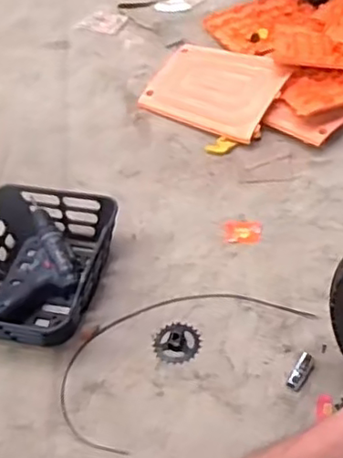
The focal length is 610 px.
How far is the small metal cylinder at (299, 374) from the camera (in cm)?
104.4
